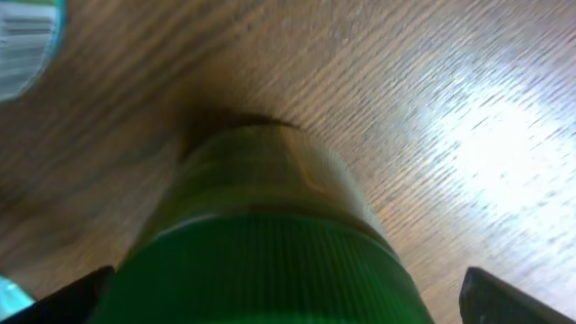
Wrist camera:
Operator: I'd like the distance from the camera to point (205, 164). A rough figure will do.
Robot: 9 centimeters.
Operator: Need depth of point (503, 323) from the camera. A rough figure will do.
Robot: 7 centimeters.
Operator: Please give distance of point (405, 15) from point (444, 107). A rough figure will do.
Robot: 3 centimeters.
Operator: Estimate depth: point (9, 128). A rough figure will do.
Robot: 11 centimeters.
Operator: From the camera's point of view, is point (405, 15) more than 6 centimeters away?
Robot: Yes.
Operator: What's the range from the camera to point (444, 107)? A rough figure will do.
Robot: 12 centimeters.
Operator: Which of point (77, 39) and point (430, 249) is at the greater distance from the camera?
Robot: Point (430, 249).
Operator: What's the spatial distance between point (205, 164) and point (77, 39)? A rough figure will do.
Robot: 6 centimeters.
